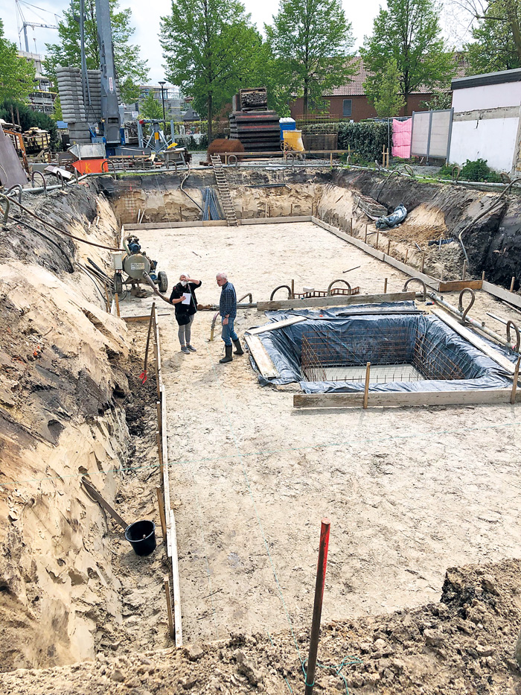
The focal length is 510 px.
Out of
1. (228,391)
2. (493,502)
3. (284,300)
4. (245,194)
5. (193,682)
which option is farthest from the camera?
(245,194)

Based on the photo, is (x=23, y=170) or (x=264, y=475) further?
(x=23, y=170)

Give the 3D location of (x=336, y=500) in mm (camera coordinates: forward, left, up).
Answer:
(6129, -909, -1817)

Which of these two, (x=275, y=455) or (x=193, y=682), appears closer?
(x=193, y=682)

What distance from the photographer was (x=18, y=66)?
3634cm

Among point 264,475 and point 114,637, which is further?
point 264,475

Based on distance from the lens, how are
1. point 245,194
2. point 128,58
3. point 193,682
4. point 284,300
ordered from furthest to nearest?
point 128,58 > point 245,194 > point 284,300 > point 193,682

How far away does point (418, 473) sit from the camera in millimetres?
6633

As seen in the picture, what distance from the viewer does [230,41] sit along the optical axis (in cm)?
3838

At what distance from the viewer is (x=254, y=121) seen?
32.1 m

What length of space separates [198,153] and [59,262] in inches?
1244

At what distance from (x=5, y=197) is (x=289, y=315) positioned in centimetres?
617

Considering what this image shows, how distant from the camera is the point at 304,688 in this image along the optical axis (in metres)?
3.41

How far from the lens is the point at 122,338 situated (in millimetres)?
9492

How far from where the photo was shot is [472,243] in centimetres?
1485

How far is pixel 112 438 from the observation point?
669 centimetres

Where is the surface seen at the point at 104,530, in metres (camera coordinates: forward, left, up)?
(5.35, 1.62, -1.90)

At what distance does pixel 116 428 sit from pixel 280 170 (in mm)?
23617

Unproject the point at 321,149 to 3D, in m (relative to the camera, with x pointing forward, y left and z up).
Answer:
(33.38, -3.93, 12.84)

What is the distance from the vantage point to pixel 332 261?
17.2 meters

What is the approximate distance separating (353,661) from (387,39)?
43428mm

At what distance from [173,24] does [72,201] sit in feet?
97.6

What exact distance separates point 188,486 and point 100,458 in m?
1.14
